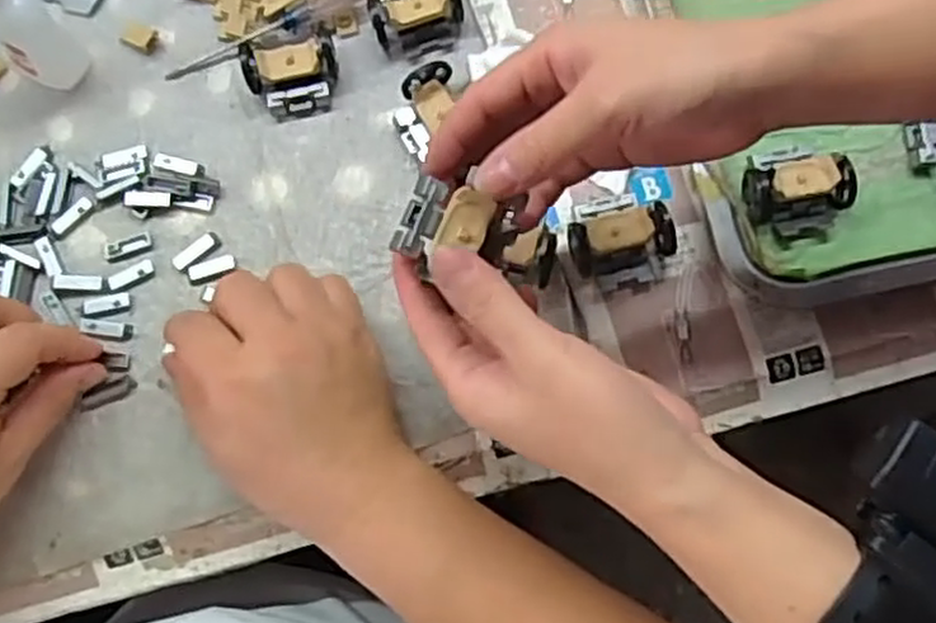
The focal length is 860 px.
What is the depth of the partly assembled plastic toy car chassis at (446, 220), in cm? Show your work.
Edges: (392, 235), (501, 235)
True span ≈ 4.2 cm
Span in pixels = 501 - 392 = 109 px
Depth = focal length × true span / span in pixels = 860 × 4.2 / 109 = 33.1 cm
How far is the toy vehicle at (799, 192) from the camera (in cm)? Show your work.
Edges: (741, 198), (857, 198)
True span ≈ 5.6 cm
Span in pixels = 857 - 741 = 116 px
Depth = focal length × true span / span in pixels = 860 × 5.6 / 116 = 41.5 cm
